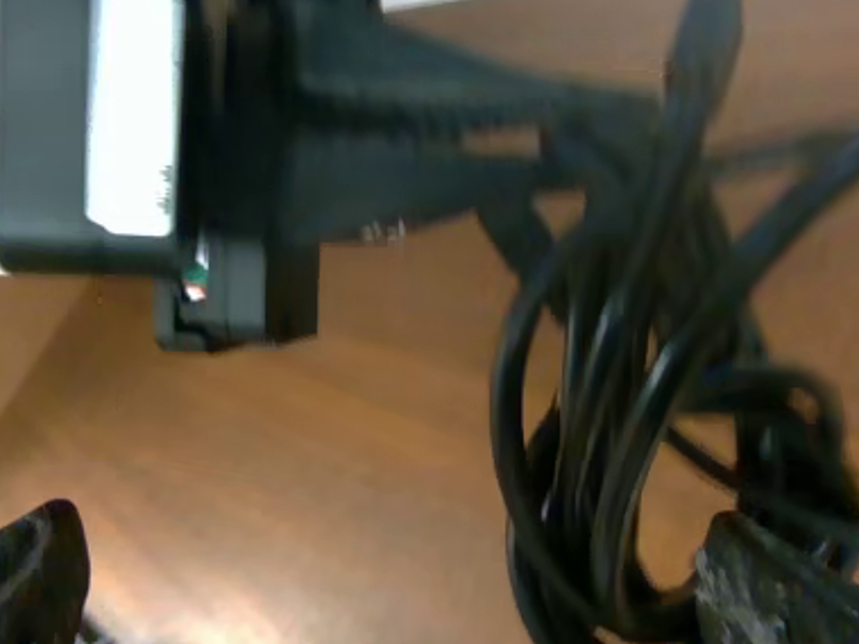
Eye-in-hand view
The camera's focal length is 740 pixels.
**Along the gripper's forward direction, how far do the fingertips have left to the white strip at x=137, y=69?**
about 0.03 m

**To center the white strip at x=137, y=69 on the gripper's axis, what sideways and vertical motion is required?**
left by 0.04 m, then up by 0.06 m

